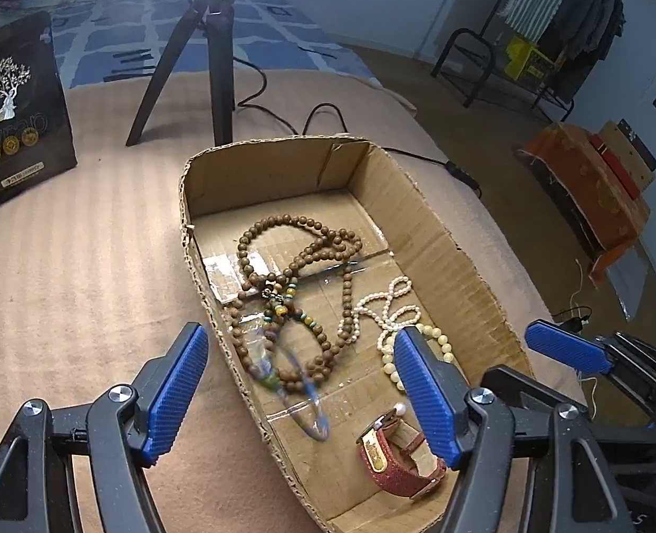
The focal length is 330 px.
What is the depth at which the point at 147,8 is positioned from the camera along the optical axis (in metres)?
0.500

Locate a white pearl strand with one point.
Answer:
(380, 308)

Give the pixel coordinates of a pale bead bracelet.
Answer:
(439,340)

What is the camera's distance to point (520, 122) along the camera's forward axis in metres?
1.803

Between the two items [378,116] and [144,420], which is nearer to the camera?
[144,420]

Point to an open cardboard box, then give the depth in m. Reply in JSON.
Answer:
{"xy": [408, 207], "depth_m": 0.263}

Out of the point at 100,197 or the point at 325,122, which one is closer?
the point at 100,197

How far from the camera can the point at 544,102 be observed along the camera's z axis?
2290 mm

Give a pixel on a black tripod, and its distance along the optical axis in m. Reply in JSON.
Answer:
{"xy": [221, 62], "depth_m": 0.210}

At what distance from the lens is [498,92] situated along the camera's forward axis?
199.2 cm

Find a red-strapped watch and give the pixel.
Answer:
(396,462)

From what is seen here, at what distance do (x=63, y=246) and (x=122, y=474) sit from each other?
22.6 cm

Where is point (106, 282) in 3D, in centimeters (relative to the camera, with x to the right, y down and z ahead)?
(-15.7, 1.4, 19.4)

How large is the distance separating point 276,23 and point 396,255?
0.661m

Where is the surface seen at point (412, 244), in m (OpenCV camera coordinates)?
(0.071, -0.018, 0.268)

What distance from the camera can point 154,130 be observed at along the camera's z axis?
0.285 meters

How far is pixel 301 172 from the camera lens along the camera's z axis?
0.267 m

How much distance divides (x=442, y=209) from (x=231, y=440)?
315mm

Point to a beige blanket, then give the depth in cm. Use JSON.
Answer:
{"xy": [22, 303], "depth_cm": 15.7}

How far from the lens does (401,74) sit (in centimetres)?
148.2

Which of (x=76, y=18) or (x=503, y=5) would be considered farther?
(x=503, y=5)

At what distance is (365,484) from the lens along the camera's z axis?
0.176 metres

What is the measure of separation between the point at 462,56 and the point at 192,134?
2244mm
